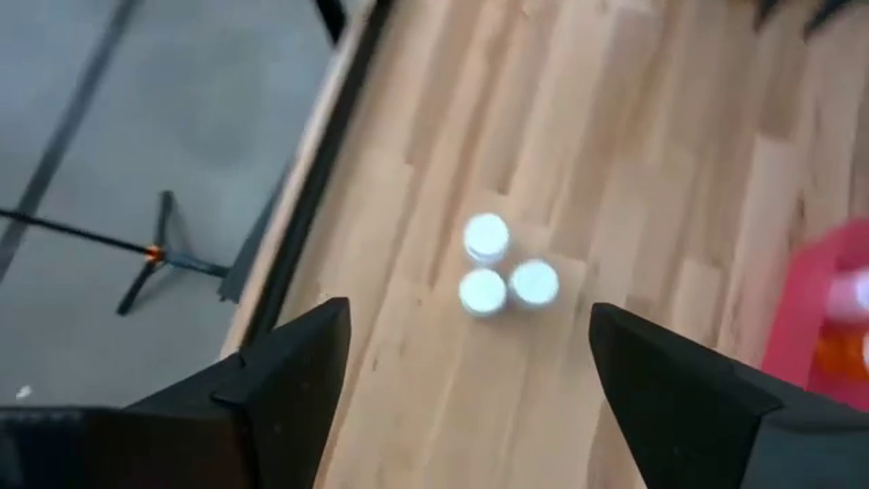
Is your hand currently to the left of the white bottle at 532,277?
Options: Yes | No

Yes

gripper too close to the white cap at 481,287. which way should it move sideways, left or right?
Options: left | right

left

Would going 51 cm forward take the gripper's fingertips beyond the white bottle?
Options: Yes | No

Yes

